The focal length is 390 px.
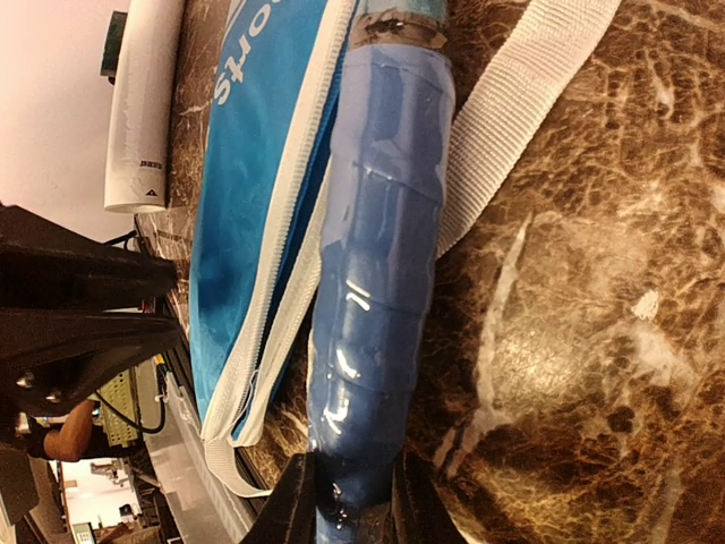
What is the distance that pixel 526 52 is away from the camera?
0.071 meters

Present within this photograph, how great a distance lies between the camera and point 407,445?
0.108 meters

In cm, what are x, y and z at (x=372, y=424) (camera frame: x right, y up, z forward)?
(0.4, -3.3, 8.1)

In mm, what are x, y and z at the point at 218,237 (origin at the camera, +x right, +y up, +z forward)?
(-55, 15, 152)

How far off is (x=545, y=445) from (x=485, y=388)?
2.0cm

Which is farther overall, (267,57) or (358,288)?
(267,57)

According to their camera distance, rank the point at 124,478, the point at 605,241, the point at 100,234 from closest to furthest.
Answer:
1. the point at 605,241
2. the point at 100,234
3. the point at 124,478

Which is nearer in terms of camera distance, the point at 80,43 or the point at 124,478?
the point at 80,43

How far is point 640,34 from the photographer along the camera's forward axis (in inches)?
1.99

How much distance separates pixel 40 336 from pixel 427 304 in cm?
11.9

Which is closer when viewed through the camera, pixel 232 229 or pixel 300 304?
pixel 300 304

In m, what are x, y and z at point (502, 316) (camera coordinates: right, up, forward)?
(0.034, -0.010, 0.082)

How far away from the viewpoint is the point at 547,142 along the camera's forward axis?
71mm

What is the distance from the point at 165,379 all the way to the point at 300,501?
40.9cm

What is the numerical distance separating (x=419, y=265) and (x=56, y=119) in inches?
26.73

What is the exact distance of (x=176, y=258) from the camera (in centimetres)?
33.0

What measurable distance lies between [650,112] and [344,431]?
0.300ft

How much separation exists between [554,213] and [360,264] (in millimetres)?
41

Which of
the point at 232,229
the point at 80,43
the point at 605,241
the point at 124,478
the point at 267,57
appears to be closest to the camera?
the point at 605,241

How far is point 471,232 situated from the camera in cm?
8.8

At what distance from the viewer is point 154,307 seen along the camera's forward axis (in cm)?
41.4

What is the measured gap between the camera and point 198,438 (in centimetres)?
29.6

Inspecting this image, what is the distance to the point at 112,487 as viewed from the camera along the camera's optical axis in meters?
2.734
